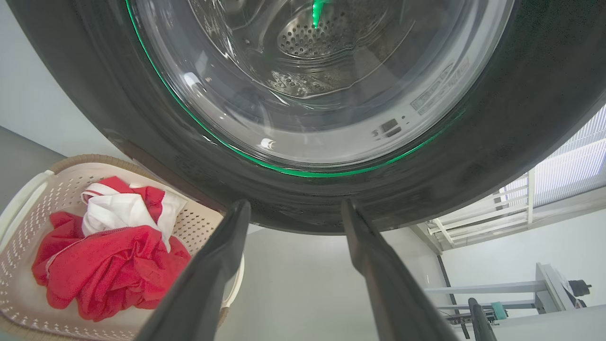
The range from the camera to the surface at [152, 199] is 15.4 inches.
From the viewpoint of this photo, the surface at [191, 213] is 17.4 inches away.
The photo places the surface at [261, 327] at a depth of 24.6 inches.
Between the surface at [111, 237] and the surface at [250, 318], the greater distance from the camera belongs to the surface at [250, 318].
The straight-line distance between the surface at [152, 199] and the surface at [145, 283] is 5.3 inches.
